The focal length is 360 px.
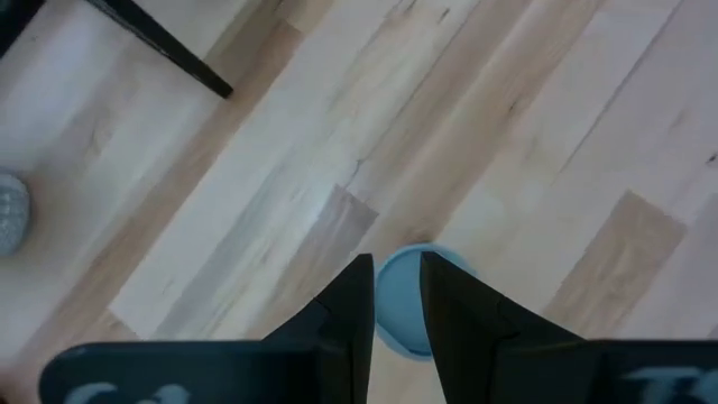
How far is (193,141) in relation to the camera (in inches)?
11.65

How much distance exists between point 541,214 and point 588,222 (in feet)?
0.106

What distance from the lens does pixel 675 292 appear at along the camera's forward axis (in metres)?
0.242

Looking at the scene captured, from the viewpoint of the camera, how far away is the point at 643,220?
0.250 metres

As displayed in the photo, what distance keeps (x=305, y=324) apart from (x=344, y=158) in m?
0.223

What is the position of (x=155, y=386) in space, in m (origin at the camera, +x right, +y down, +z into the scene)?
(-0.021, 0.018, 0.036)

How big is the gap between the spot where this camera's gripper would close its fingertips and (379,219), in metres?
0.162

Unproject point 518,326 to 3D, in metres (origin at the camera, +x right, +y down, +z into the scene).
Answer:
(0.027, 0.021, 0.063)

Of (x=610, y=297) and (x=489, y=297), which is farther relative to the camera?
(x=610, y=297)

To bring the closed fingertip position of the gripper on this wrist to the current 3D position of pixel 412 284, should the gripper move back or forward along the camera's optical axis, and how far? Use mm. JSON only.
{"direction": "forward", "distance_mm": 102}

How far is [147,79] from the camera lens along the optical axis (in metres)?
0.307

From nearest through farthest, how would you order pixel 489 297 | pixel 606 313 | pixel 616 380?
pixel 616 380 → pixel 489 297 → pixel 606 313

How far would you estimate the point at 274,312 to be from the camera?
0.272 meters

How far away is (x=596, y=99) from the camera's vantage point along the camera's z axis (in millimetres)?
264

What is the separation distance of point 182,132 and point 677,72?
1.245 feet

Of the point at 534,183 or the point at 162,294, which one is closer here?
the point at 534,183

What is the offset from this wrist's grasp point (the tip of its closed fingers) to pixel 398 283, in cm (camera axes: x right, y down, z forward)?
(1.1, 2.6, 10.3)

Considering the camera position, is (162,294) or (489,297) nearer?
(489,297)

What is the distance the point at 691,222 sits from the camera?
24.7 centimetres

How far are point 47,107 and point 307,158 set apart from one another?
0.791 feet

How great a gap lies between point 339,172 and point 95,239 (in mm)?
209

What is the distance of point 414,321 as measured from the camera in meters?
0.210

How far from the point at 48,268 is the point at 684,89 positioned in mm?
511

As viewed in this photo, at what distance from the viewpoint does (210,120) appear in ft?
0.972

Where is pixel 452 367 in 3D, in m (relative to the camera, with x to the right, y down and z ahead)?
(0.019, 0.035, 0.078)

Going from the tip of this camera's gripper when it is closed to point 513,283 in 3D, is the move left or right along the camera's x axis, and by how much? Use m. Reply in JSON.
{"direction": "right", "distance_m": 0.096}

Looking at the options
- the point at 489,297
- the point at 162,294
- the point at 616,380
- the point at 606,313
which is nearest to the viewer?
the point at 616,380
